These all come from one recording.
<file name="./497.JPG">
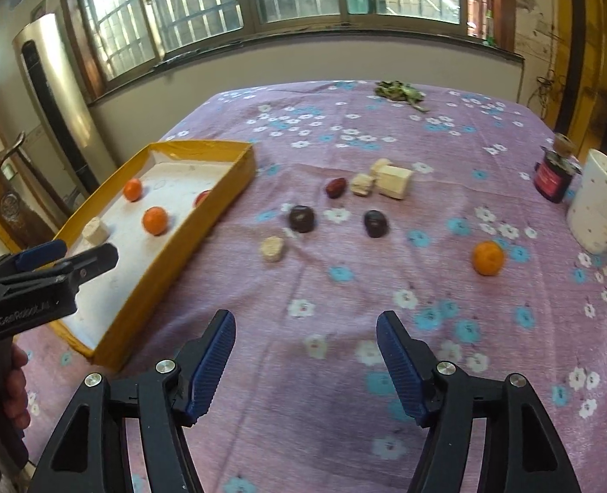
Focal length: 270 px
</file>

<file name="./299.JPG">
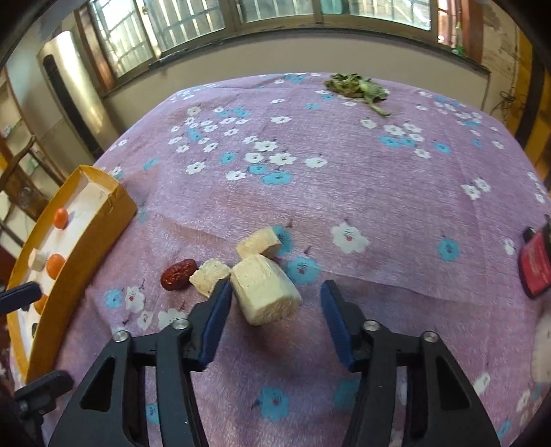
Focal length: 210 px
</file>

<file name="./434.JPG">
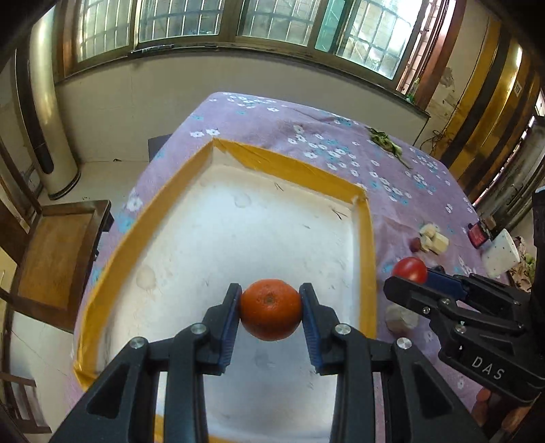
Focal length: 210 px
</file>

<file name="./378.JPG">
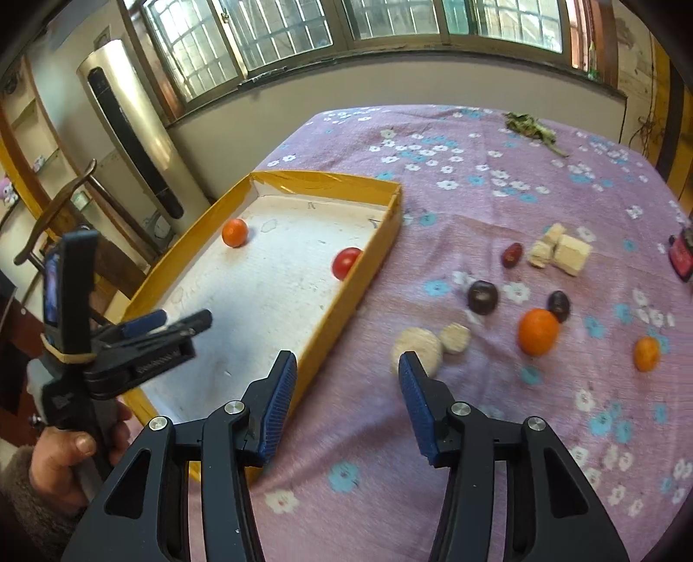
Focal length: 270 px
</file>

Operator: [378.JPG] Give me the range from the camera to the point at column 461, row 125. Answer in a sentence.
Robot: The picture puts the point at column 461, row 125 at a depth of 40.2 centimeters.
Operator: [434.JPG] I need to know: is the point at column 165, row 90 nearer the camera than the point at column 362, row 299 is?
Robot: No.
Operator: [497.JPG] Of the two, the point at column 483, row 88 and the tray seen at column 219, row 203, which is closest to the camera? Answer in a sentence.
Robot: When the point at column 483, row 88 and the tray seen at column 219, row 203 are compared by distance to the camera, the closer is the tray seen at column 219, row 203.
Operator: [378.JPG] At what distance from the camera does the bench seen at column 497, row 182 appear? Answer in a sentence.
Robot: Seen from the camera, the bench seen at column 497, row 182 lies at a depth of 28.3 centimeters.
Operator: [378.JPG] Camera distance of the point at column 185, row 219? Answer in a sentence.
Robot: The z-distance from the camera to the point at column 185, row 219 is 162.7 centimeters.
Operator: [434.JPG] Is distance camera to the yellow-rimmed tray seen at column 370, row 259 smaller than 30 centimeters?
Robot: Yes.
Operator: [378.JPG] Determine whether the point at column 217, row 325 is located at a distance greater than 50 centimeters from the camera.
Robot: No.
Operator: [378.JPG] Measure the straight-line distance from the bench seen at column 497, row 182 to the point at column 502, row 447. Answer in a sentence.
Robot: The bench seen at column 497, row 182 and the point at column 502, row 447 are 32.6 centimeters apart.
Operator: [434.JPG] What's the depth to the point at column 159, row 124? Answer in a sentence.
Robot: The picture puts the point at column 159, row 124 at a depth of 111.3 centimeters.
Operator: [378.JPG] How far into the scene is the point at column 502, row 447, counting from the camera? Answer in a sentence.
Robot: From the lens, the point at column 502, row 447 is about 6.1 centimeters away.
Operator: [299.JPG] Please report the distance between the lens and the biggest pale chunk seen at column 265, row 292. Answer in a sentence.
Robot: In camera coordinates, the biggest pale chunk seen at column 265, row 292 has a depth of 10.1 centimeters.
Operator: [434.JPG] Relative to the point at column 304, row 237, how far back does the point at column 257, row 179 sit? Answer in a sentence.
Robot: From the camera, the point at column 257, row 179 is more distant than the point at column 304, row 237 by 4.0 centimeters.
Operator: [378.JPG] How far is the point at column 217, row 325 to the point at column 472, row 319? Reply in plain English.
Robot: Straight-line distance, the point at column 217, row 325 to the point at column 472, row 319: 23.3 centimeters.
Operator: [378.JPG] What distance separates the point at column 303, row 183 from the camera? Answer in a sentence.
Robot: The z-distance from the camera to the point at column 303, row 183 is 31.9 centimeters.
